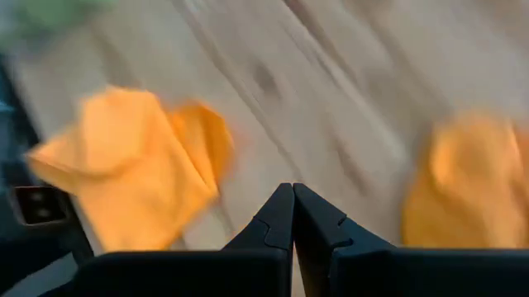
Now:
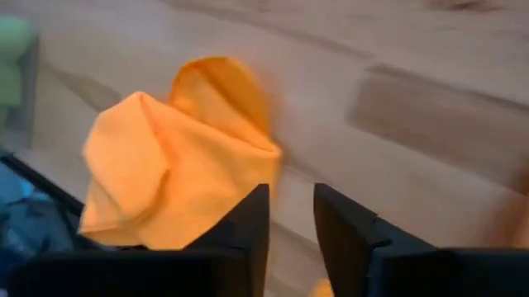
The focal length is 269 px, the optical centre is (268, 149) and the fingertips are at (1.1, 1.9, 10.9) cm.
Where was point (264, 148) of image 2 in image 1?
[208, 187]
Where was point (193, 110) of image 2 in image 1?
[182, 133]
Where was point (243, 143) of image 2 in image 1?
[198, 175]
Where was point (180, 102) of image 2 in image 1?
[177, 122]
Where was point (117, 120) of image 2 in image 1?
[125, 101]
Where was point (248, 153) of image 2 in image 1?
[197, 182]
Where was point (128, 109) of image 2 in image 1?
[136, 100]
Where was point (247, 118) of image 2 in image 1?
[211, 162]
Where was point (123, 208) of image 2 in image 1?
[86, 162]
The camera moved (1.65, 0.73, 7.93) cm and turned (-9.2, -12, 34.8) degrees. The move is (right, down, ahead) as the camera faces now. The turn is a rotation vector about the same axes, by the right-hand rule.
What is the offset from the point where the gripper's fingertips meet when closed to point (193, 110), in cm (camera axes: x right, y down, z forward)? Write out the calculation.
Same point in image 1: (182, 133)
Lens distortion: small
With the camera's turn undone = (182, 133) rotated by (9.2, 12, -34.8) degrees = (231, 127)
Shift in x = 231 - 193 = 38 px
Pixels from centre = 231 - 268 = -37 px
Depth = (focal length · move right - pixels from centre · move ahead) / shift = (269 · 1.65 - (-37) · 7.93) / 38 = (443.85 - (-293.41)) / 38 = 737.26 / 38 = 19.4 cm
Right of the camera = (x - centre x) · depth / focal length = (193 - 268) · 19.4 / 269 = -5.4 cm
Down from the camera = (y - centre y) · depth / focal length = (110 - 149) · 19.4 / 269 = -2.8 cm
From the fingertips = (right, down, depth) - fingertips = (-5.4, -2.8, 19.4) - (1.1, 1.9, 10.9) = (-6.5, -4.7, 8.5) cm
Between the fingers? no
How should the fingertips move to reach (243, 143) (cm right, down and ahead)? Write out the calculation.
Same point in image 1: (198, 175)
Lens distortion: small
With the camera's turn undone = (198, 175) rotated by (9.2, 12, -34.8) degrees = (267, 152)
Shift in x = 267 - 243 = 24 px
Pixels from centre = 267 - 268 = -1 px
Depth = (focal length · move right - pixels from centre · move ahead) / shift = (269 · 1.65 - (-1) · 7.93) / 24 = (443.85 - (-7.93)) / 24 = 451.78 / 24 = 18.8 cm
Right of the camera = (x - centre x) · depth / focal length = (243 - 268) · 18.8 / 269 = -1.7 cm
Down from the camera = (y - centre y) · depth / focal length = (143 - 149) · 18.8 / 269 = -0.4 cm
From the fingertips = (right, down, depth) - fingertips = (-1.7, -0.4, 18.8) - (1.1, 1.9, 10.9) = (-2.8, -2.3, 7.9) cm
Between the fingers? no
